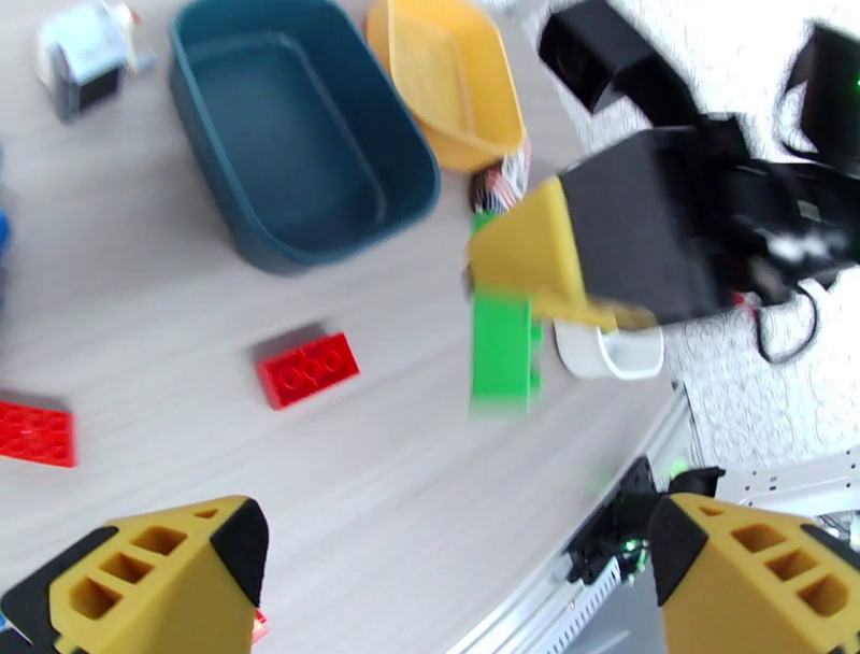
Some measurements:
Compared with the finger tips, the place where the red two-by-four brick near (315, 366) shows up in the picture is higher.
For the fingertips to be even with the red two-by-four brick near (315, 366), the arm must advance 18.3cm.
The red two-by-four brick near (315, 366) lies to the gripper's left.
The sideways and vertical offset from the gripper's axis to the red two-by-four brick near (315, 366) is 8.5cm to the left and 7.5cm down.
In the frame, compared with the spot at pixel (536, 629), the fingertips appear higher.
